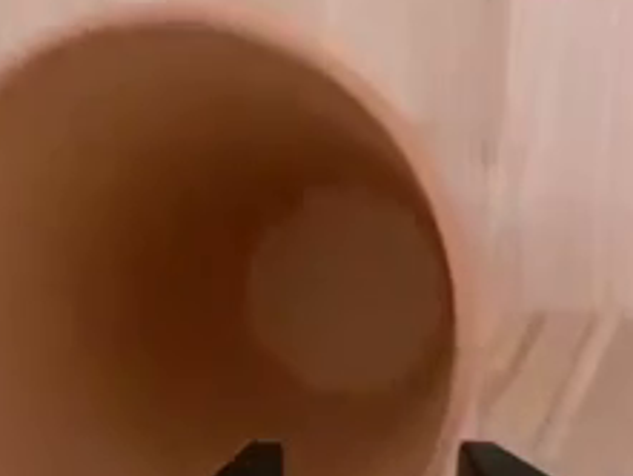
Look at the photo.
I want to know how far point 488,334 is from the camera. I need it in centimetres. Roughly 22.9cm from the viewpoint.
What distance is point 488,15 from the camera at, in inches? Roughly 9.1in.
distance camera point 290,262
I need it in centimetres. It's roughly 23.2cm from the lens.
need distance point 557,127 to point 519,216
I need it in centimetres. 2.3cm
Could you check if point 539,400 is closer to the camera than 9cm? no
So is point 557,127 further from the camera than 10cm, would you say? yes
